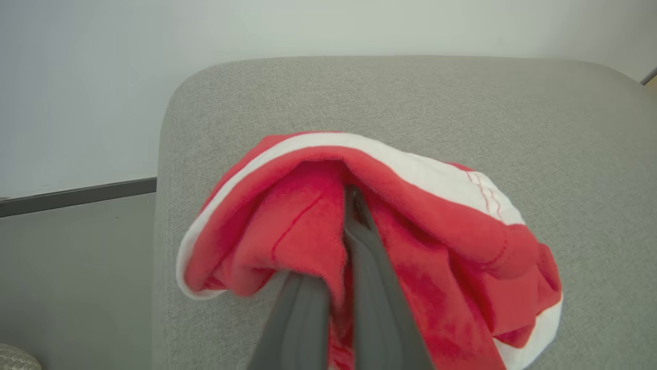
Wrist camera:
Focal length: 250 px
Q: Less than 20 cm from the camera: is that where point x=436, y=16 is? Answer in JSON.
A: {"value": false}
Q: What distance separates point x=106, y=218 from the camera? In centimeters, please. Answer in JSON.
A: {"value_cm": 46.8}
Q: Point x=118, y=341 is how far from the camera? In centimeters, please. Answer in JSON.
A: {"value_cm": 37.2}
Q: Who's closer to the camera, point x=234, y=310 or point x=93, y=264? Answer in JSON.
A: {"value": "point x=234, y=310"}
Q: What's the camera's distance to point x=79, y=117? In centimeters, please. Answer in JSON.
A: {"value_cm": 40.5}
Q: What's the distance to point x=93, y=82 from the camera position? In centimeters, please. Answer in JSON.
A: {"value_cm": 36.2}
